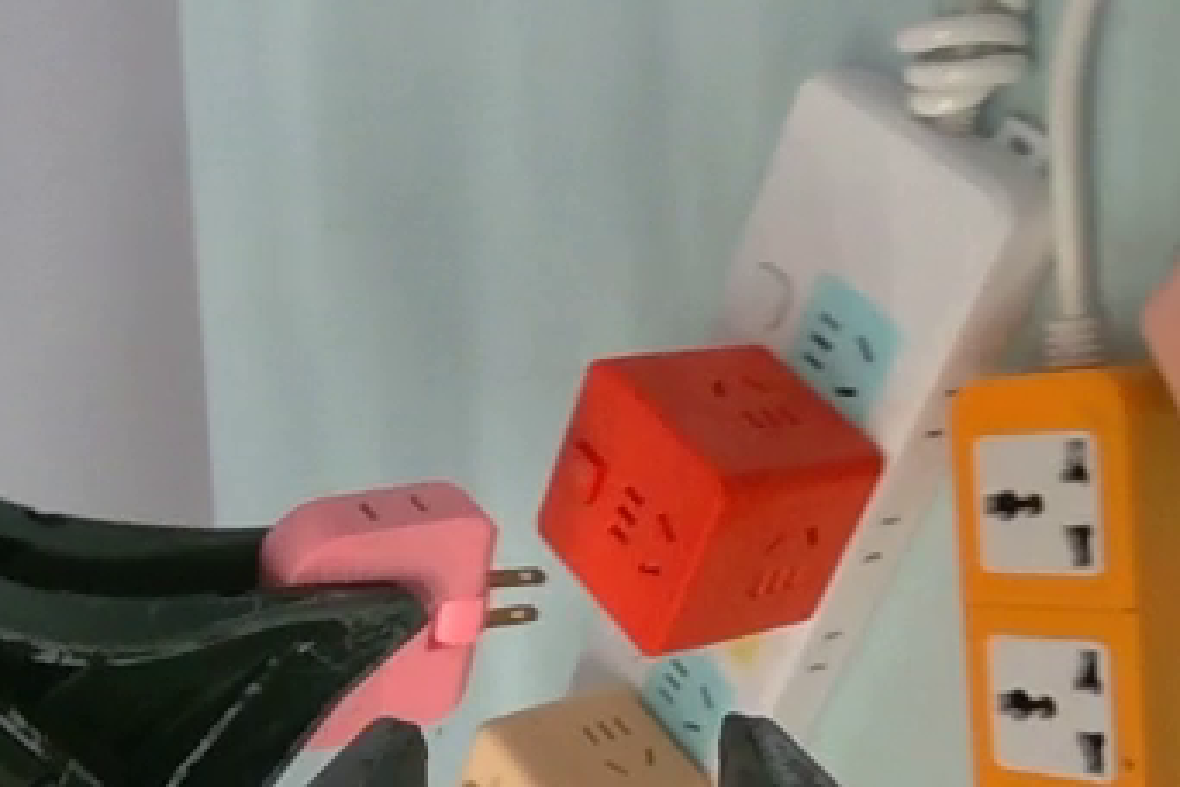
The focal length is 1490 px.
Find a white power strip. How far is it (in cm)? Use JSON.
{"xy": [885, 274], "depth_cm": 38.2}
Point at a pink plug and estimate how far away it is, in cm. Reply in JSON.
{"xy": [408, 533], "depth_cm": 33.9}
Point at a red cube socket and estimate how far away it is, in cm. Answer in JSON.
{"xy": [712, 481], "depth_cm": 35.7}
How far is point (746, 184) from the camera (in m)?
0.46
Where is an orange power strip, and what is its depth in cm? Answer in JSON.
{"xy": [1067, 436], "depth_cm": 34.6}
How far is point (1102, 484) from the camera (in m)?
0.34
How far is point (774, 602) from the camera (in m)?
0.40
